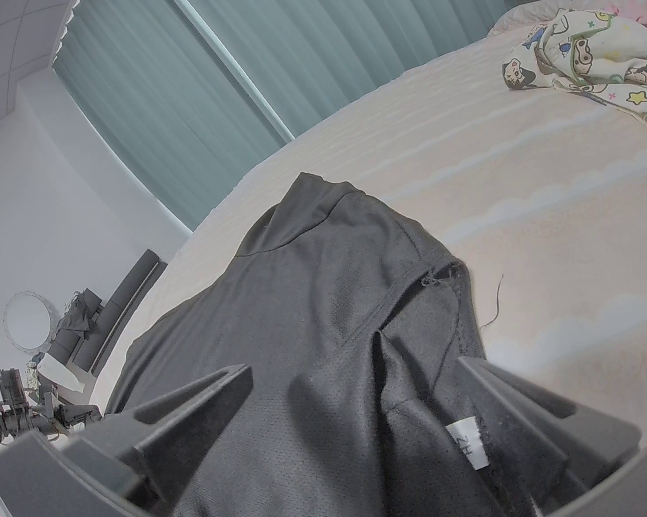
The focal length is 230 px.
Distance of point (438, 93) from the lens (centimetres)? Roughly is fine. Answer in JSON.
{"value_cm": 34}
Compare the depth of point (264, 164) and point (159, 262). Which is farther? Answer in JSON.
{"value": "point (159, 262)"}
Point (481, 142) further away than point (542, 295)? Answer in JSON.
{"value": true}
